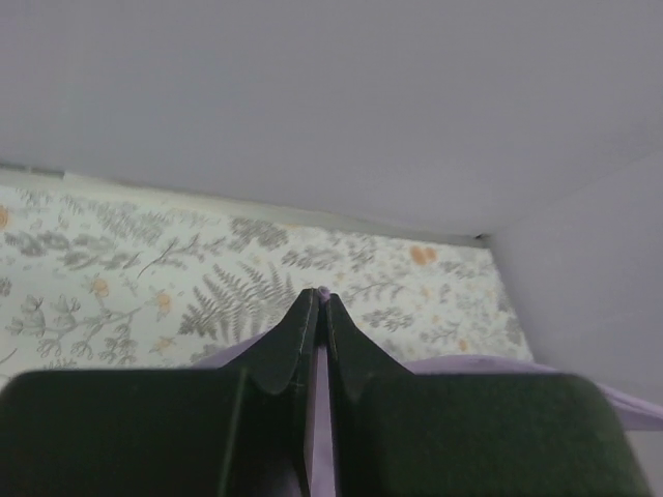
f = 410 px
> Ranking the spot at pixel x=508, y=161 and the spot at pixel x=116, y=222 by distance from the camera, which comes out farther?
The spot at pixel x=508, y=161.
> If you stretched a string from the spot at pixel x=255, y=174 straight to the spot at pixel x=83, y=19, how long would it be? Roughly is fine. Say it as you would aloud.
Two hundred thirty-eight millimetres.
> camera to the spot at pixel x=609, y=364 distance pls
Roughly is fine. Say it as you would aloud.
Seven hundred ten millimetres.
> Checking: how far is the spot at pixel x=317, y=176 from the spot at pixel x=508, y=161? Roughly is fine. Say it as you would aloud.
Two hundred ninety-seven millimetres.
